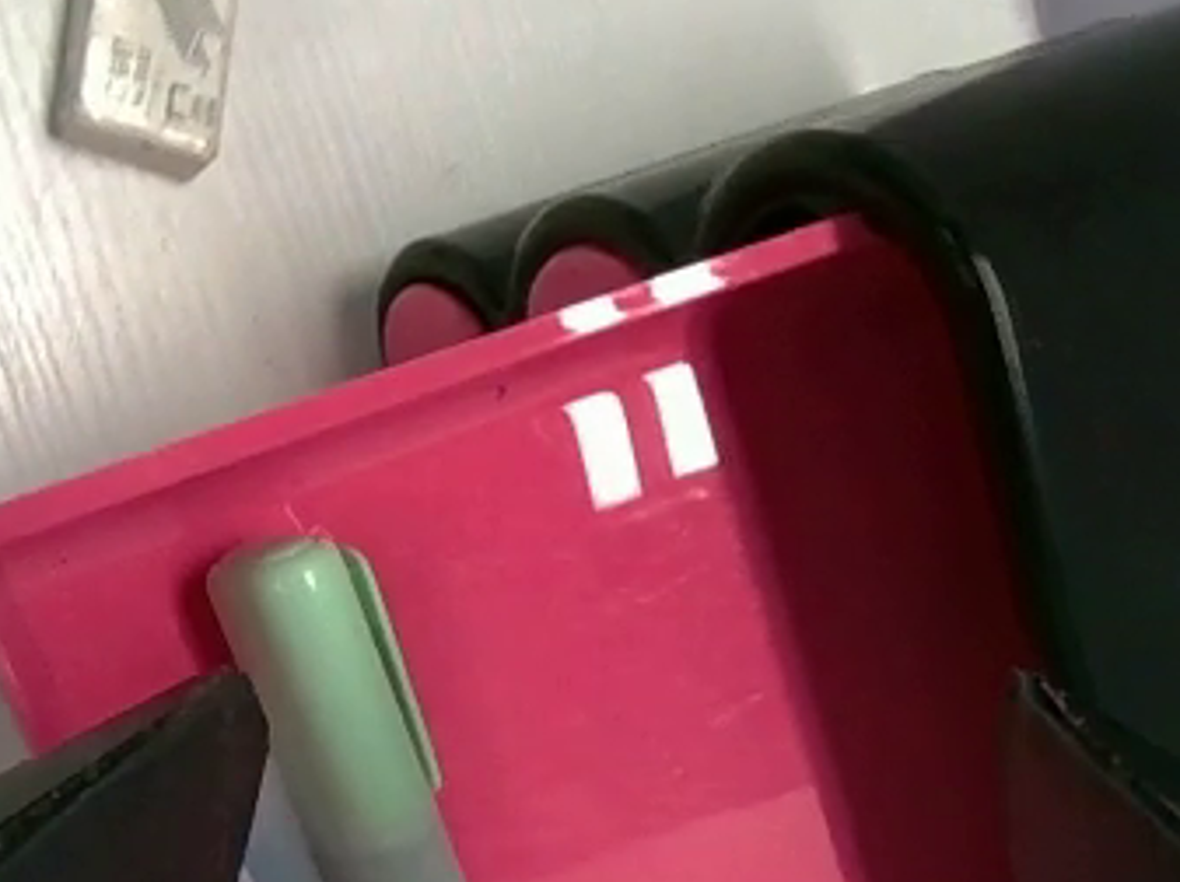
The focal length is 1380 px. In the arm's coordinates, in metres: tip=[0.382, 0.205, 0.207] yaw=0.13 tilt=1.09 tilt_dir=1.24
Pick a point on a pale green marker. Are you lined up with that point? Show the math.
Pale green marker: pixel (299, 607)
Going straight down, the gripper lands at: (372, 679)
Error right in the picture: about -0.011 m
Error up in the picture: about 0.010 m
Picture right, in the arm's axes = (cos(yaw), sin(yaw)) = (cos(0.13), sin(0.13)) = (0.992, 0.130)
Picture up, in the arm's axes = (-sin(yaw), cos(yaw)) = (-0.130, 0.992)
Move = error right * picture right + error up * picture up = -0.011 * (0.992, 0.130) + 0.010 * (-0.130, 0.992) = (-0.012, 0.008) m
Target = tip + move = (0.382, 0.205) + (-0.012, 0.008) = (0.370, 0.213) m
Distance to move = sqrt((-0.012)^2 + 0.008^2) = 0.014 m
Lined up (within 0.02 m)? 0.014 < 0.02, so yes
